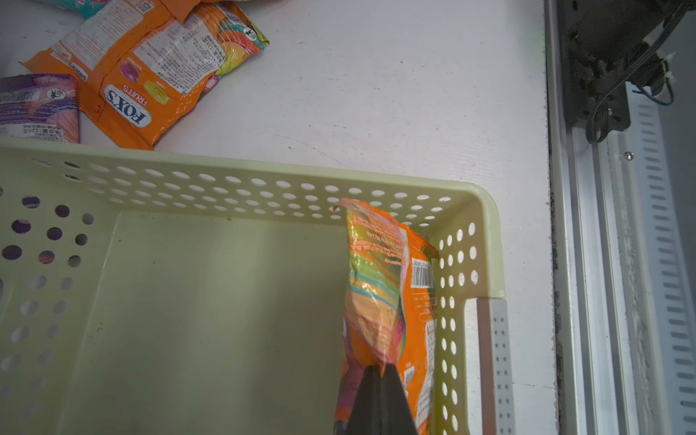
distance camera the basket @ 264,171
Answer in a sentence.

The estimated depth of the basket @ 264,171 from the camera is 0.144 m.

How far away from the viewer does pixel 183,36 sit? Answer in a sentence.

The camera's distance to pixel 183,36 comes out to 0.218 m.

If I'm looking through this camera, how far away is pixel 652,372? Answer in a sentence.

Measured from the camera, pixel 652,372 is 0.211 m away.

Work out how far pixel 632,45 is from the camera's viewpoint. Answer in a sentence.

Pixel 632,45 sits 0.226 m from the camera.

Can you tell me whether pixel 391,67 or pixel 105,234 is closer to the camera? Answer in a sentence.

Between pixel 391,67 and pixel 105,234, the one closer to the camera is pixel 105,234.

I want to know how far pixel 650,407 is from the camera. Answer in a sentence.

Pixel 650,407 has a depth from the camera of 0.205 m.

What's the camera's distance to pixel 530,382? Answer in a sentence.

From the lens, pixel 530,382 is about 0.210 m away.

